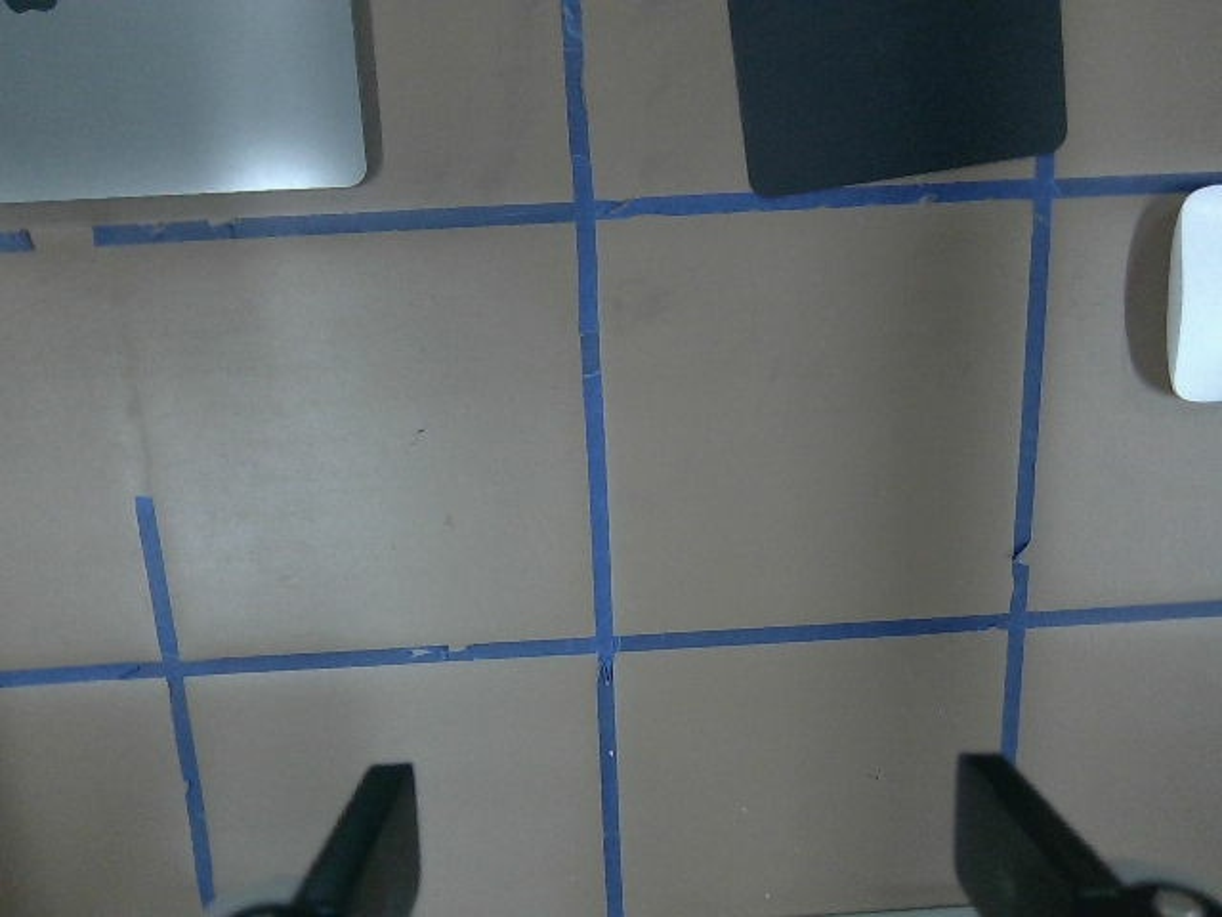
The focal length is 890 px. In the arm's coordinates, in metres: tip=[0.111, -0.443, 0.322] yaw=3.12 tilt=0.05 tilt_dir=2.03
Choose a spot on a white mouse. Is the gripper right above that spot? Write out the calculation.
White mouse: pixel (1194, 291)
Spot straight below the gripper: (623, 468)
Gap right in the picture ~ 0.294 m
Gap up in the picture ~ 0.088 m
Picture right, in the arm's axes = (cos(yaw), sin(yaw)) = (cos(3.12), sin(3.12)) = (-1.000, 0.022)
Picture up, in the arm's axes = (-sin(yaw), cos(yaw)) = (-0.022, -1.000)
Move = gap right * picture right + gap up * picture up = 0.294 * (-1.000, 0.022) + 0.088 * (-0.022, -1.000) = (-0.296, -0.082) m
Goal = tip + move = (0.111, -0.443) + (-0.296, -0.082) = (-0.185, -0.525) m
Distance to move = sqrt((-0.296)**2 + (-0.082)**2) = 0.307 m
Lined up (within 0.02 m)? 0.307 >= 0.02, so no
